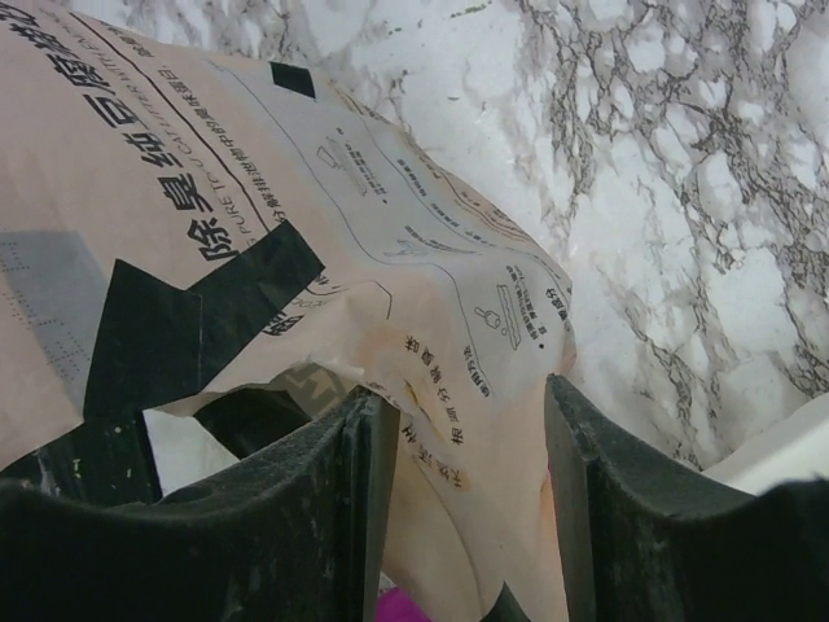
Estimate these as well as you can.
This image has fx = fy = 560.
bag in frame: Yes.
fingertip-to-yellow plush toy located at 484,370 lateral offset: Yellow plush toy not found.
